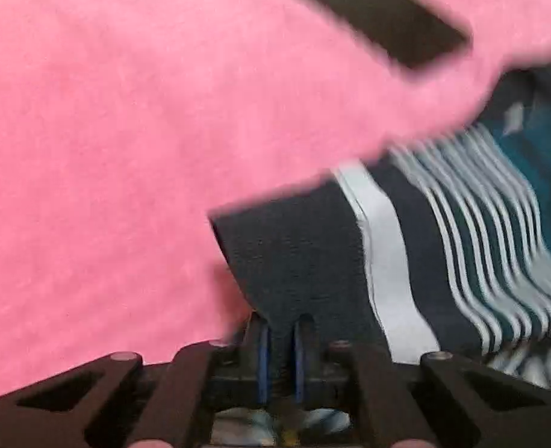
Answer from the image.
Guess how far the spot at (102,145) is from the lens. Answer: 8.9 inches.
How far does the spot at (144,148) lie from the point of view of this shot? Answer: 8.8 inches.
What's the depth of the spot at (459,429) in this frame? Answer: 2.7 inches.
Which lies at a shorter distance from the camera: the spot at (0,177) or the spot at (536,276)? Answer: The spot at (536,276).
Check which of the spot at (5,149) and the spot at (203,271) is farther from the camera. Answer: The spot at (5,149).
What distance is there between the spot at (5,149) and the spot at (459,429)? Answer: 10.6 inches.
